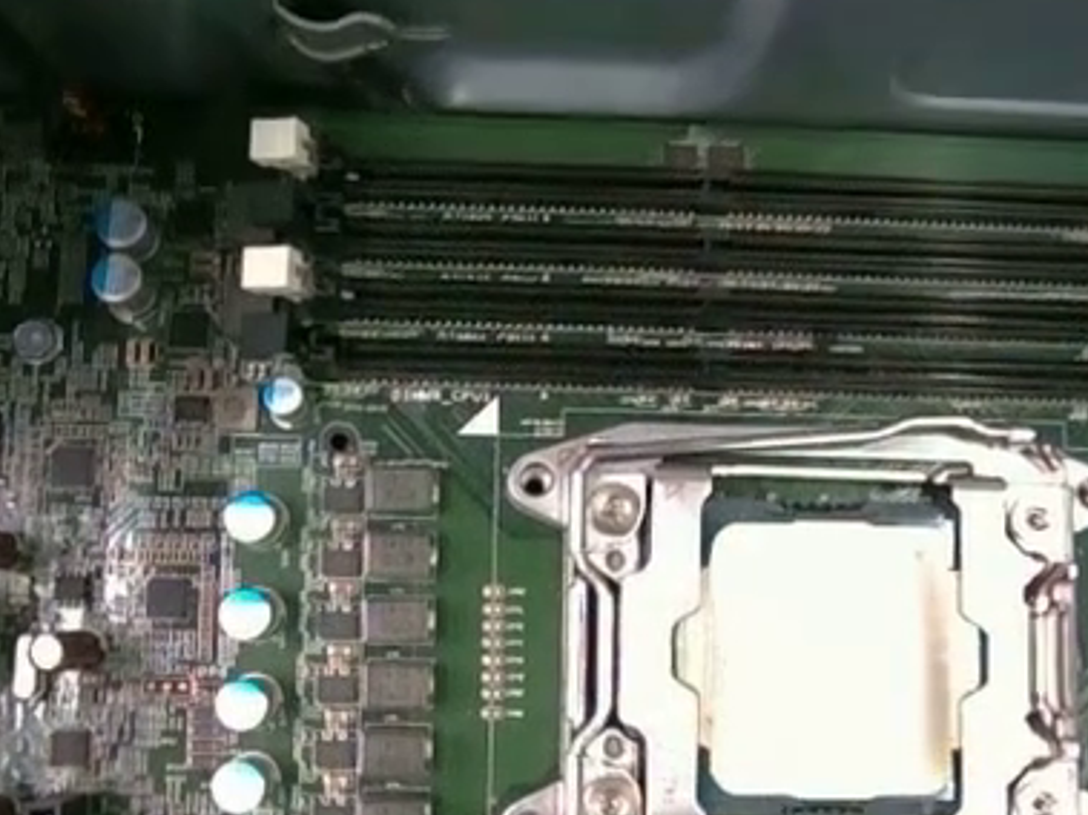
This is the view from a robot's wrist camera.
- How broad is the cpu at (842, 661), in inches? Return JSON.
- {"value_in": 1.9}
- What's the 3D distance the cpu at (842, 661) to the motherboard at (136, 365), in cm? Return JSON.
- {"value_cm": 12.5}
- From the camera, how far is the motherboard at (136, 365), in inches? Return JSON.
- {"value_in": 7.4}
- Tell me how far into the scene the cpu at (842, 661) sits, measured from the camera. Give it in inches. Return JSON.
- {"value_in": 7.1}
